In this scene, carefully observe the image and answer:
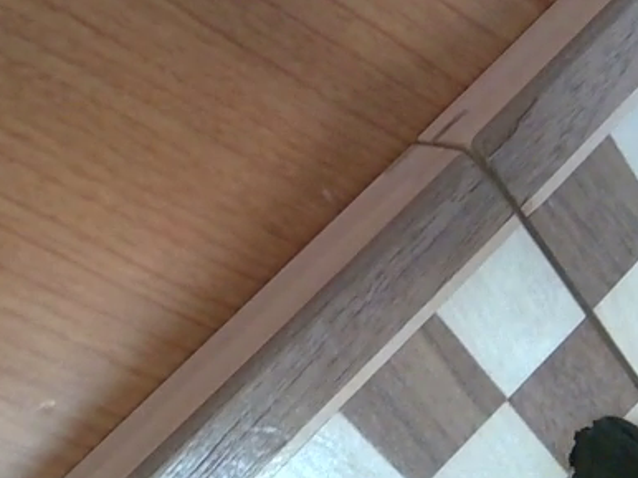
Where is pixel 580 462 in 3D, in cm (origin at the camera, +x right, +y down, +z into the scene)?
(3.8, 3.2, 9.7)

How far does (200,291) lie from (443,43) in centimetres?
8.4

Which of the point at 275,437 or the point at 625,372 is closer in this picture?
the point at 275,437

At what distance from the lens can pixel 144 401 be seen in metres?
0.148

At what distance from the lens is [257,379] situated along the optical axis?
131mm

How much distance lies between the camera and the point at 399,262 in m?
0.136

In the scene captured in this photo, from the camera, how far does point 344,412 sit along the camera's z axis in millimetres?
139

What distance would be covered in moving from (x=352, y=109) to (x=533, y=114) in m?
0.040

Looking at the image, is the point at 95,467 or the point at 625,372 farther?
the point at 625,372

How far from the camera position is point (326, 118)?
152mm

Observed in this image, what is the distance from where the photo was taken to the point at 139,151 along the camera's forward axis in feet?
0.451

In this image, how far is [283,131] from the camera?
0.488 feet

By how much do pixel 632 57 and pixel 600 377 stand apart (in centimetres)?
7.6

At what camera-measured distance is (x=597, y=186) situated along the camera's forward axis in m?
0.153

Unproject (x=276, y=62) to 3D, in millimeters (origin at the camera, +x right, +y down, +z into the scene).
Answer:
(-10, -40, 145)

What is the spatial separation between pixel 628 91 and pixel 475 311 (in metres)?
0.061

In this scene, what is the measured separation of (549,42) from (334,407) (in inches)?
3.76

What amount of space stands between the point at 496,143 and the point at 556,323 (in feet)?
0.151

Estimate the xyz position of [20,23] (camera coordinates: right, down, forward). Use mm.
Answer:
(-60, -43, 124)

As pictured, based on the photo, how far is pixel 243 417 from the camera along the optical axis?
131 mm

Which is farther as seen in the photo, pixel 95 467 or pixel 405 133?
pixel 405 133
